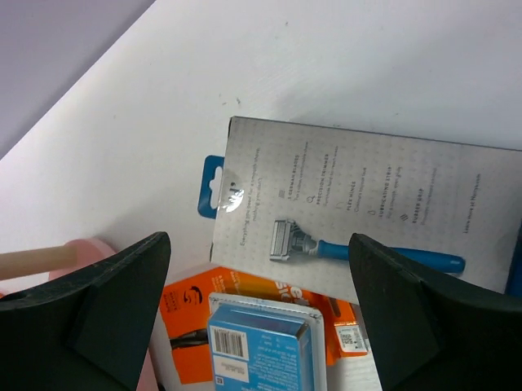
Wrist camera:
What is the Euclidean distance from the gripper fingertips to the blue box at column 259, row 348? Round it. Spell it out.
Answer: thirteen centimetres
